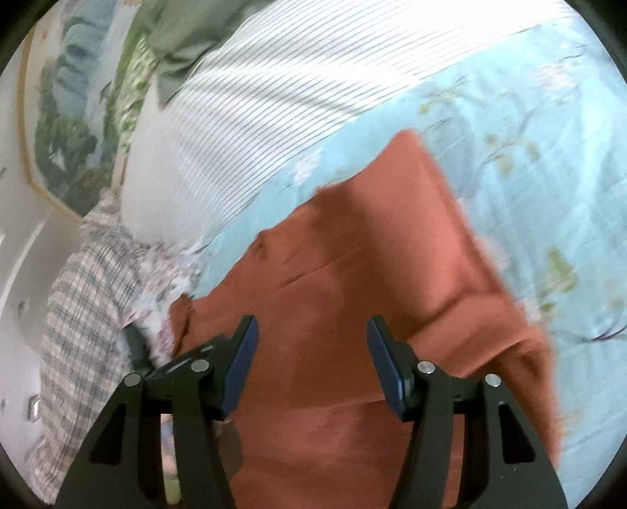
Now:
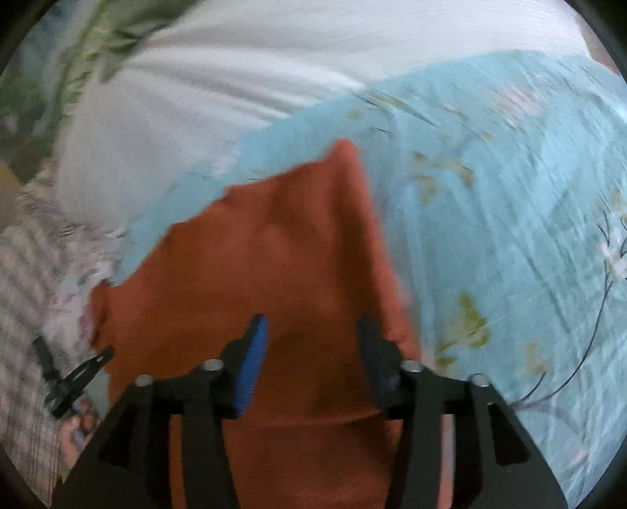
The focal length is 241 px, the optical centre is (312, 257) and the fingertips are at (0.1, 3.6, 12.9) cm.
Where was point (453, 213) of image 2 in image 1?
[531, 182]
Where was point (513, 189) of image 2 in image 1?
[571, 155]
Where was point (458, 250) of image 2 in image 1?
[539, 213]
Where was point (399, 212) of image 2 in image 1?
[485, 188]
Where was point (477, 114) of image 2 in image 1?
[526, 93]
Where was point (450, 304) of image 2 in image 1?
[541, 258]
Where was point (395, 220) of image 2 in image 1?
[483, 195]
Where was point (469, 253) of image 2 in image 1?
[549, 214]
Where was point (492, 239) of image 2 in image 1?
[564, 200]
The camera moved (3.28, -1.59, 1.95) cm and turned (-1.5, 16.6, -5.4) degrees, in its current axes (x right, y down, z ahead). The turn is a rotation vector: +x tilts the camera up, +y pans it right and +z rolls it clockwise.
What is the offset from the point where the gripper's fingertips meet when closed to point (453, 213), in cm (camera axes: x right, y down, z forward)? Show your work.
In image 1: (531, 182)
Lens distortion: too large to triangulate
Depth by eye ≈ 13.3 cm
Right of the camera ≈ 9.1 cm
Down from the camera ≈ -2.8 cm
Offset = (right, down, depth) - fingertips = (9.1, -2.8, 13.3) - (0.1, 3.6, 12.9) = (9.0, -6.4, 0.4) cm
Between the fingers? no
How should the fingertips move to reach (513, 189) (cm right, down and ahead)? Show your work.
In image 1: (571, 155)
Lens distortion: too large to triangulate
Depth by eye ≈ 11.3 cm
Right of the camera ≈ 13.3 cm
Down from the camera ≈ -4.5 cm
Offset = (right, down, depth) - fingertips = (13.3, -4.5, 11.3) - (0.1, 3.6, 12.9) = (13.2, -8.1, -1.6) cm
Between the fingers? no
